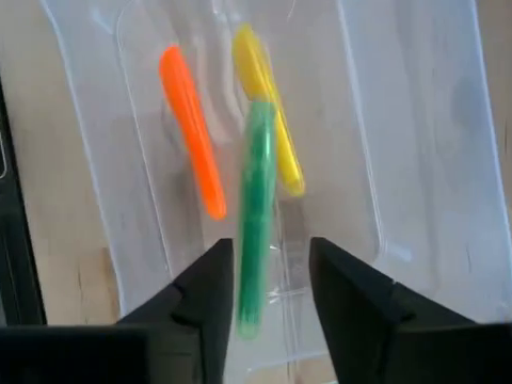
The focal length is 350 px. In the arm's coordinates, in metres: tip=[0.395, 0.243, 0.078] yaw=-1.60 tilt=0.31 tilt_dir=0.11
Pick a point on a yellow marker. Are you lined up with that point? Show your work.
Yellow marker: at (258, 76)
Where the gripper would land: (266, 219)
Gap right in the image ≈ -0.005 m
Gap up in the image ≈ 0.076 m
Image right, in the arm's axes = (cos(yaw), sin(yaw)) = (cos(-1.60), sin(-1.60)) = (-0.029, -1.000)
Image up, in the arm's axes = (-sin(yaw), cos(yaw)) = (1.000, -0.029)
Move = gap right × image right + gap up × image up = -0.005 × (-0.029, -1.000) + 0.076 × (1.000, -0.029) = (0.076, 0.003) m
New position = tip + move = (0.395, 0.243) + (0.076, 0.003) = (0.471, 0.246) m
Length of the move = √(0.076² + 0.003²) = 0.076 m
Lined up (within 0.02 m)? 0.076 ≥ 0.02, so no
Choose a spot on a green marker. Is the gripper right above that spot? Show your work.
Green marker: at (255, 213)
Where the gripper would land: (266, 219)
Gap right in the image ≈ -0.006 m
Gap up in the image ≈ 0.009 m
Image right, in the arm's axes = (cos(yaw), sin(yaw)) = (cos(-1.60), sin(-1.60)) = (-0.029, -1.000)
Image up, in the arm's axes = (-sin(yaw), cos(yaw)) = (1.000, -0.029)
Move = gap right × image right + gap up × image up = -0.006 × (-0.029, -1.000) + 0.009 × (1.000, -0.029) = (0.009, 0.006) m
New position = tip + move = (0.395, 0.243) + (0.009, 0.006) = (0.404, 0.249) m
Length of the move = √(0.009² + 0.006²) = 0.011 m
Lined up (within 0.02 m)? 0.011 < 0.02, so yes
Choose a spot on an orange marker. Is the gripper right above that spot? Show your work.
Orange marker: at (193, 127)
Where the gripper would land: (266, 219)
Gap right in the image ≈ -0.037 m
Gap up in the image ≈ 0.048 m
Image right, in the arm's axes = (cos(yaw), sin(yaw)) = (cos(-1.60), sin(-1.60)) = (-0.029, -1.000)
Image up, in the arm's axes = (-sin(yaw), cos(yaw)) = (1.000, -0.029)
Move = gap right × image right + gap up × image up = -0.037 × (-0.029, -1.000) + 0.048 × (1.000, -0.029) = (0.049, 0.036) m
New position = tip + move = (0.395, 0.243) + (0.049, 0.036) = (0.444, 0.279) m
Length of the move = √(0.049² + 0.036²) = 0.061 m
Lined up (within 0.02 m)? 0.061 ≥ 0.02, so no
